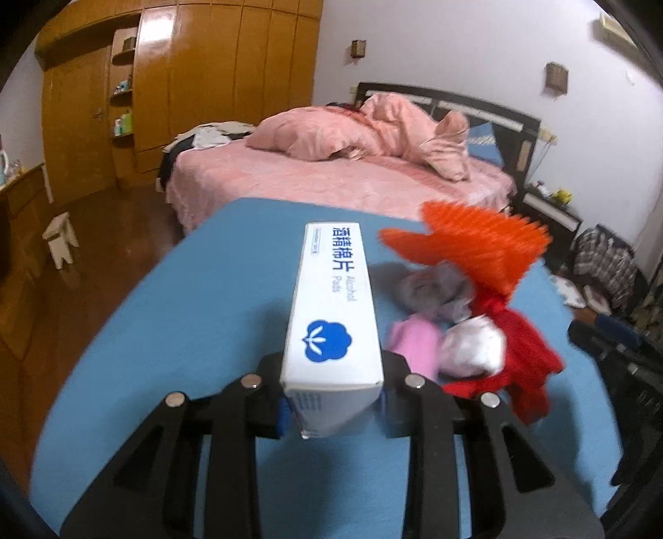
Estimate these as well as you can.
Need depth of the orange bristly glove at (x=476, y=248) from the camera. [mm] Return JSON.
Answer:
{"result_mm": 166}
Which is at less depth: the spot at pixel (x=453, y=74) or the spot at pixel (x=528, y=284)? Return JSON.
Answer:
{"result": "spot at pixel (x=528, y=284)"}
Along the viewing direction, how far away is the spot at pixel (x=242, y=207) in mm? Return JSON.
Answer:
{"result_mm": 418}
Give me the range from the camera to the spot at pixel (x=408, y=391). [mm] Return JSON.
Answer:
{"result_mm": 73}
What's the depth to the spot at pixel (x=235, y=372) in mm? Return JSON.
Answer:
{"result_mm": 176}
